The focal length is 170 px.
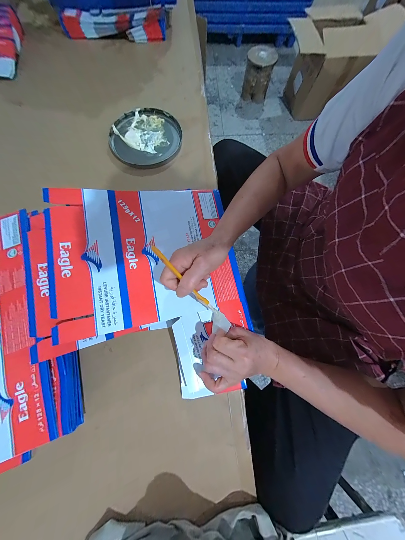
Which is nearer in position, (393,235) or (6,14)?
(393,235)

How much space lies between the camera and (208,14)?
1.29 metres

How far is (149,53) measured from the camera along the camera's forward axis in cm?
50.6

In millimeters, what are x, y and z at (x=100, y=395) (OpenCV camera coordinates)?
(-166, 204, 278)

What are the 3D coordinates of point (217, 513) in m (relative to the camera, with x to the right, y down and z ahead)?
(0.021, 0.343, 0.243)

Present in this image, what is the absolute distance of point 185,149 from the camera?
1.331 feet

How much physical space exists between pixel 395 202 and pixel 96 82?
901mm

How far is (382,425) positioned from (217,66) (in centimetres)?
248.1

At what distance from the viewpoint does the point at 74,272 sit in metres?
0.26

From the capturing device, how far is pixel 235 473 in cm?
25.7

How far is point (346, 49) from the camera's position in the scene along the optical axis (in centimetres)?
124.7

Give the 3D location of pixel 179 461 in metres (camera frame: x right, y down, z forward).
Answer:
(-0.034, 0.286, 0.257)

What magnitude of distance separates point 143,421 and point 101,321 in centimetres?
17.2

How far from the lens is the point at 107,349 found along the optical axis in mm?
294

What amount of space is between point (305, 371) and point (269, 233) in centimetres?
30.6

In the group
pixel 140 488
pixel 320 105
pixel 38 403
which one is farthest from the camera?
pixel 320 105

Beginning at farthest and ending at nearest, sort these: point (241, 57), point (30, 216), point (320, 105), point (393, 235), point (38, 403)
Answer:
point (241, 57)
point (320, 105)
point (30, 216)
point (38, 403)
point (393, 235)

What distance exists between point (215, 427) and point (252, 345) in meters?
0.16

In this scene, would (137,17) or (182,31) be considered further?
(182,31)

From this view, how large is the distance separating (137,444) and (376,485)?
4.246ft

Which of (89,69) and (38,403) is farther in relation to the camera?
(89,69)

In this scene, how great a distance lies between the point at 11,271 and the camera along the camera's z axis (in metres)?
0.26

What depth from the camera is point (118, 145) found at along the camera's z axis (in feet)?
1.33
